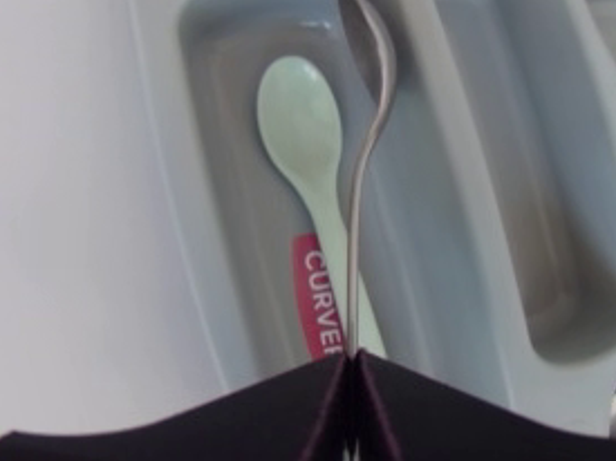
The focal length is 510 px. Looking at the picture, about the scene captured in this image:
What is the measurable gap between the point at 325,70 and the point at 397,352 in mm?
89

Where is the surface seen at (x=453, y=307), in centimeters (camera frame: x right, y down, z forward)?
(3.8, 2.1, 13.0)

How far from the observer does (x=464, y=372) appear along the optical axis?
13.1cm

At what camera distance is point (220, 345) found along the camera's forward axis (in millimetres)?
118

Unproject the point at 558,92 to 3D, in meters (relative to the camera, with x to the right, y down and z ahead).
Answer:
(0.073, -0.041, 0.133)

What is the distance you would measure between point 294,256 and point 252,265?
0.041 ft

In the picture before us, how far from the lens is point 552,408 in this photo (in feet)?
0.389

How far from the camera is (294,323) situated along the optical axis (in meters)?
0.146

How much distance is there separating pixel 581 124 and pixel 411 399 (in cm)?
10.1

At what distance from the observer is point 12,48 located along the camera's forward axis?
0.467ft

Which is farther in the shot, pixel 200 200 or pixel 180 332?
pixel 180 332

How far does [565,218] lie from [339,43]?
0.089 meters

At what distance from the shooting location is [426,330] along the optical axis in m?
0.143

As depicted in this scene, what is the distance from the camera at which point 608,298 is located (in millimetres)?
128

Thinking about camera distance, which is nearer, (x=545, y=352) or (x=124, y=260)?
(x=545, y=352)

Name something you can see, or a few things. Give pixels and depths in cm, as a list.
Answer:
- metal spoon [379, 72]: 12.2 cm
- pale spoon [301, 119]: 14.6 cm

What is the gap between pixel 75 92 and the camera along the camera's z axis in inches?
5.72

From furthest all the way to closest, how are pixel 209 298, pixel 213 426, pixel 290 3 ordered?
pixel 290 3 → pixel 209 298 → pixel 213 426
